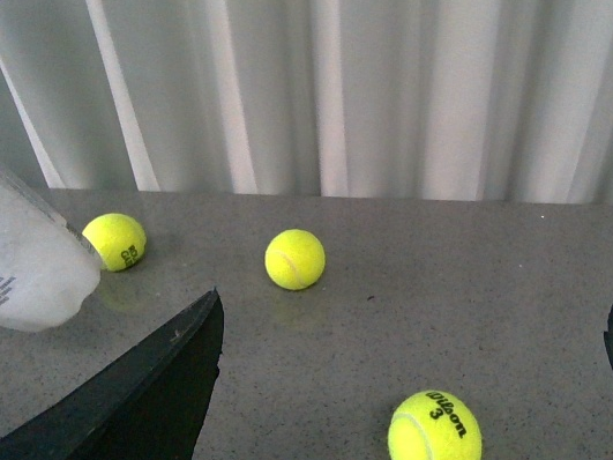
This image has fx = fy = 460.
lateral move to align with the Wilson ball (metres; count right as positive): 0.036
the Wilson ball depth along approach from the gripper tips (metres): 0.119
the Wilson ball above/below tool axis (wrist cam) (metres; count up as positive): -0.226
